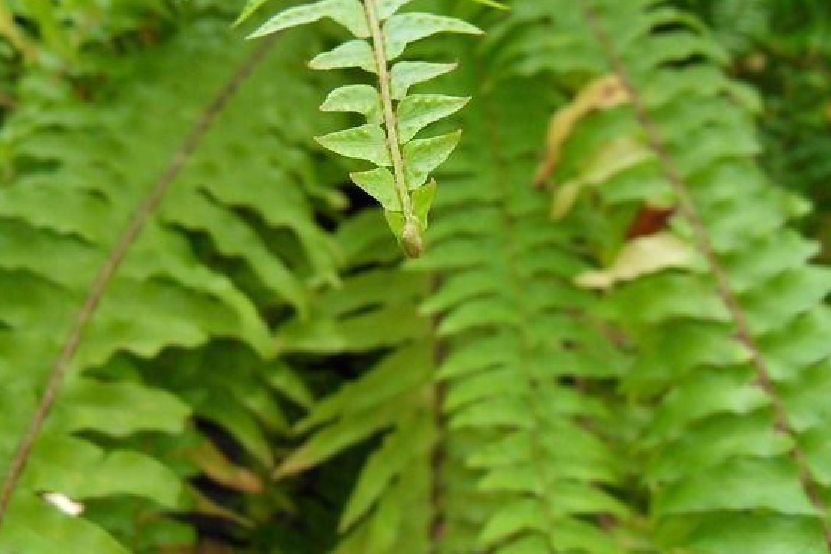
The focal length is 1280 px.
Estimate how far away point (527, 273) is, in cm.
34.0
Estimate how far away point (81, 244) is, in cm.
32.1
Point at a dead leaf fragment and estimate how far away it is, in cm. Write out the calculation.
Position in the image: (641, 261)
Edges: (575, 282), (689, 244)
Size in the image = sqrt((689 - 575)^2 + (282 - 244)^2) = 120 px
Real size: about 3.0 cm
Depth = focal length * real size / size in the image = 1280 * 3.0 / 120 = 32.0 cm
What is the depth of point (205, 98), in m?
0.364
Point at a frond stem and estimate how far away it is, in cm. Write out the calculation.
Position in the image: (520, 307)
Edges: (484, 87), (551, 532)
Size in the image = sqrt((551 - 484)^2 + (532 - 87)^2) = 450 px
Real size: about 11.7 cm
Depth = focal length * real size / size in the image = 1280 * 11.7 / 450 = 33.3 cm
